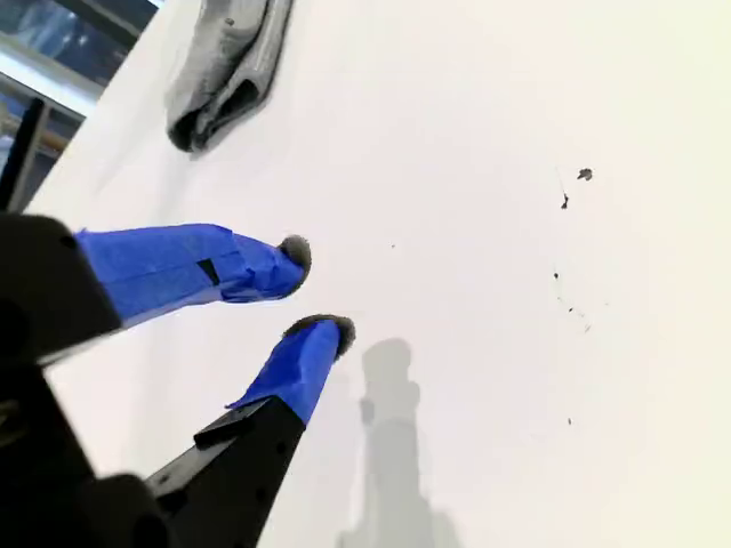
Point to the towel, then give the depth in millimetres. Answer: (223, 69), 348 millimetres
